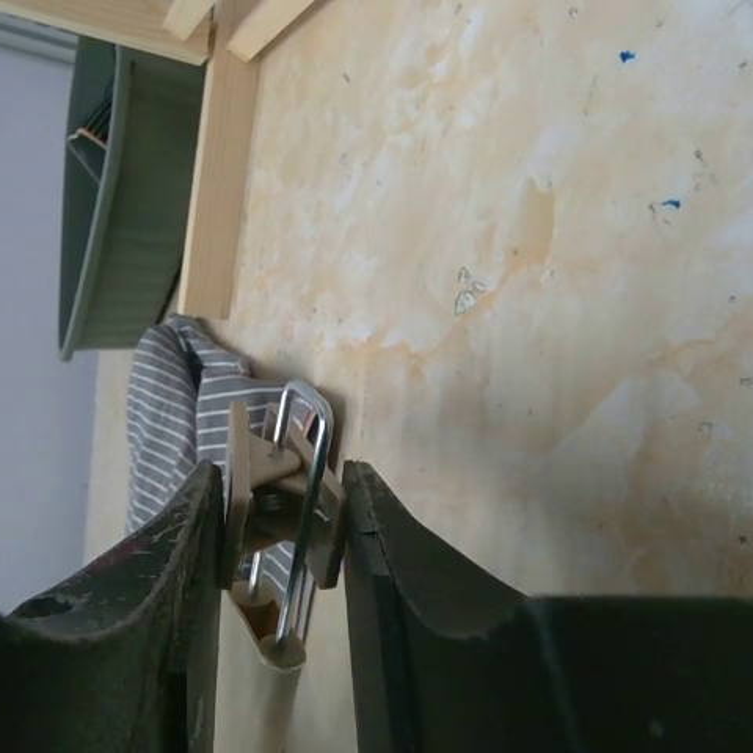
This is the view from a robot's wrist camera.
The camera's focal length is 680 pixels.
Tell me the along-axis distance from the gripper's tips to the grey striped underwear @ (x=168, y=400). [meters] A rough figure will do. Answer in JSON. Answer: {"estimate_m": 0.13}
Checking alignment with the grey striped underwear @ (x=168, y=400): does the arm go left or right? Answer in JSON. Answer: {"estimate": "left"}
